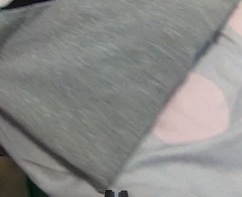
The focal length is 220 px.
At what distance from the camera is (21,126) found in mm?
182

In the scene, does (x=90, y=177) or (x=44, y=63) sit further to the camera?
(x=44, y=63)

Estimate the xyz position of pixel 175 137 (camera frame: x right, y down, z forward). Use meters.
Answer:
(0.041, 0.028, 0.164)

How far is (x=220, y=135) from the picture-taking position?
0.158 metres

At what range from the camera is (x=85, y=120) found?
177 millimetres

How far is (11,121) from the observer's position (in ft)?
0.609

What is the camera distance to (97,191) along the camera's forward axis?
154mm

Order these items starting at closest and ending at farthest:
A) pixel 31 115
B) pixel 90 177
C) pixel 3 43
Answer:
pixel 90 177
pixel 31 115
pixel 3 43

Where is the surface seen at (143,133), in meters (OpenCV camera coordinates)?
(0.017, 0.026, 0.168)

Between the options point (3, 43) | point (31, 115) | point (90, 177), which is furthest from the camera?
point (3, 43)

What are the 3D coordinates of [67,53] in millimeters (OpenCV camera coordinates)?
(-48, -42, 198)

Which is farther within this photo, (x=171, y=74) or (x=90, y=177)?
(x=171, y=74)

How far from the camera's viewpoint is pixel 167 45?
7.38 inches

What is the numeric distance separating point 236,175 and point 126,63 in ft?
0.415

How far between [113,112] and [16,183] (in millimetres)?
720

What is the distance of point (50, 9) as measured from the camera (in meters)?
0.215

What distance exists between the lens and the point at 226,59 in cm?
18.3

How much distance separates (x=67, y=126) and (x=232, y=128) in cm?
13.1

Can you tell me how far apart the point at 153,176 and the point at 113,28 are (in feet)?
0.435

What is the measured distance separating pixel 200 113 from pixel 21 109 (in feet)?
0.491

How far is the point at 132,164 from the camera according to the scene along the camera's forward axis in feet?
0.525

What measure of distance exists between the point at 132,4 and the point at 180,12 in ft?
0.148
